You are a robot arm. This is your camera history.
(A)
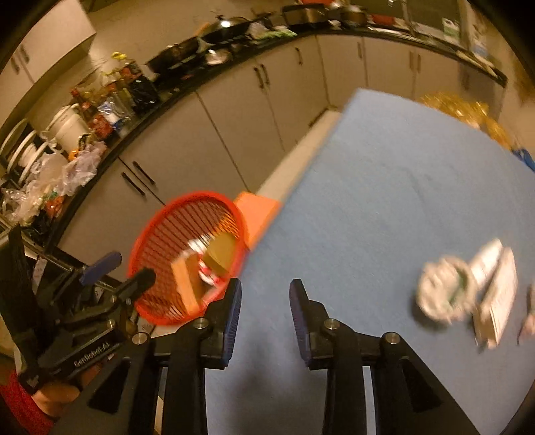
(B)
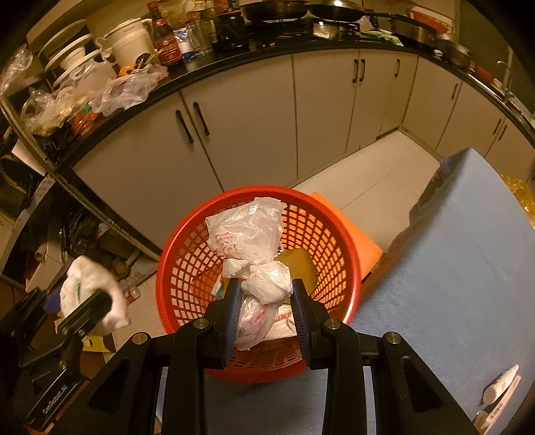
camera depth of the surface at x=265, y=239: 0.114 m
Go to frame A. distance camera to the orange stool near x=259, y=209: 0.496 m
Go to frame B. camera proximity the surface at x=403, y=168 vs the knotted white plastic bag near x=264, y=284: The knotted white plastic bag near x=264, y=284
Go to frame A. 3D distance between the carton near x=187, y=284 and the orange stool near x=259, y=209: 0.261 m
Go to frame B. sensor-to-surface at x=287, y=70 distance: 0.544 m
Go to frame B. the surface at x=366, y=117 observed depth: 0.978 m
